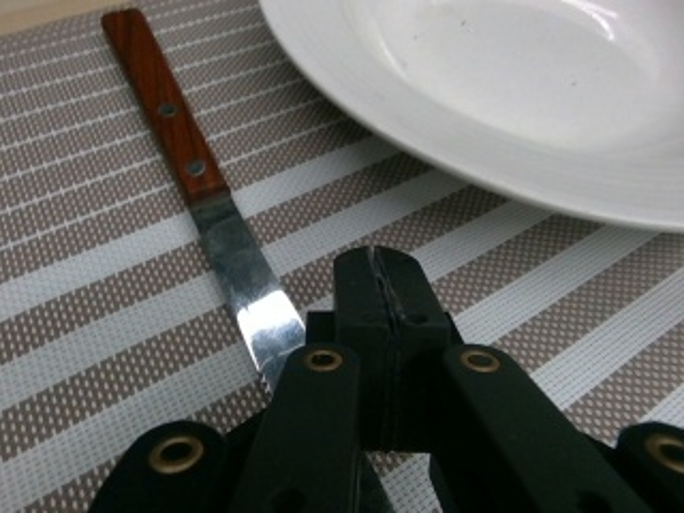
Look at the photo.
The camera is separated from the spot at pixel [462, 443] by 0.065 metres.
The camera sees the spot at pixel [629, 340] at a depth of 0.127 metres.
Along the camera's viewing axis, the spot at pixel [565, 201] is 0.104 metres out.
The picture puts the spot at pixel [204, 103] at a depth of 0.162 metres.
The distance between the lens and the spot at pixel [482, 195] is 0.150 metres.
The spot at pixel [454, 82] is at a depth of 0.168 metres.
The spot at pixel [97, 148] sits 0.148 metres from the camera.
